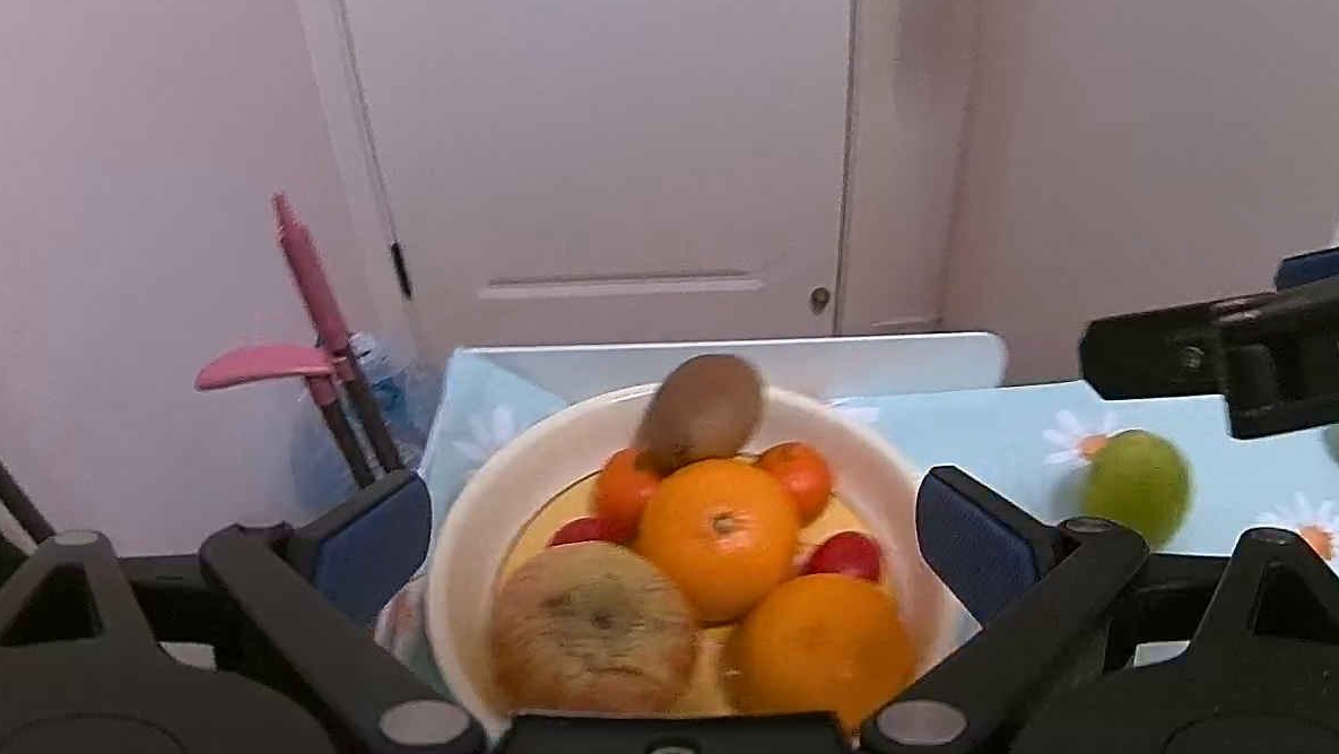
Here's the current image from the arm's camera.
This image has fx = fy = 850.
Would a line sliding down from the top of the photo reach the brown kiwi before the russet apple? yes
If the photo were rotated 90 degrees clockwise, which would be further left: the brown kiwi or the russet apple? the russet apple
